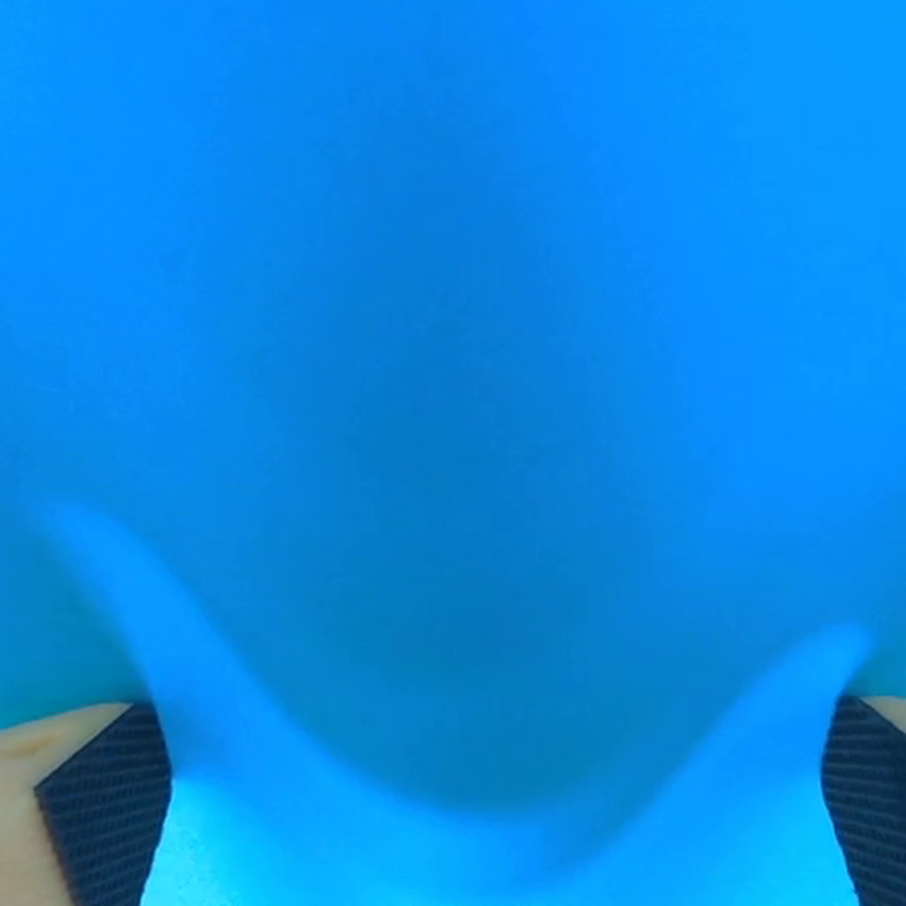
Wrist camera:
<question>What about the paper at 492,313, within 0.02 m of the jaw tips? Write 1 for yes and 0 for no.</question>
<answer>0</answer>
